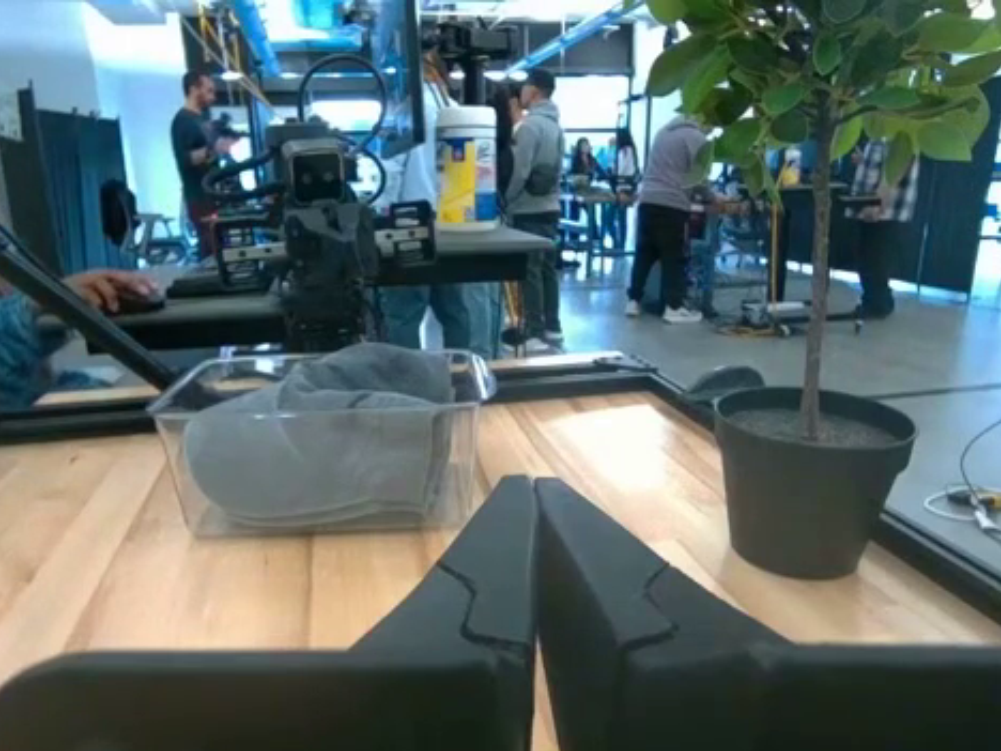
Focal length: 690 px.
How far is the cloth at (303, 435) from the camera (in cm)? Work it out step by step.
True size ≈ 18.2 cm
Opposite edges: (184, 439), (449, 432)
Size in pixels = √((449 − 184)² + (439 − 432)²) = 265 px
Distance from the camera = focal length × true size / size in pixels = 690 × 18.2 / 265 = 47.4 cm
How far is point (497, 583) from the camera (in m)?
0.070
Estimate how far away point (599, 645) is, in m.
0.069
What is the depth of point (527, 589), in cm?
7.0
